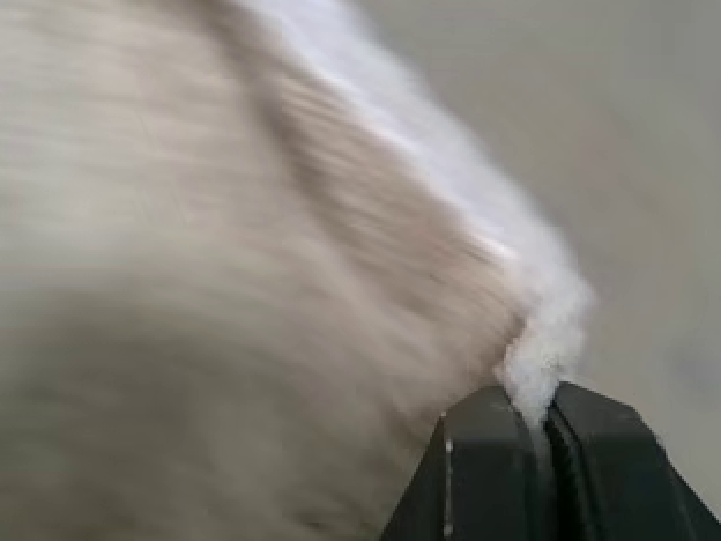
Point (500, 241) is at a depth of 11.5 cm.
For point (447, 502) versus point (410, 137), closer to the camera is point (447, 502).
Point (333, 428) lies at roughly 9.4 cm from the camera.
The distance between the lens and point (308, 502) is 8.7 cm.
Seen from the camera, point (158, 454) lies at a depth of 8.9 cm.
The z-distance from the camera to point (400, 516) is 7.5 cm.
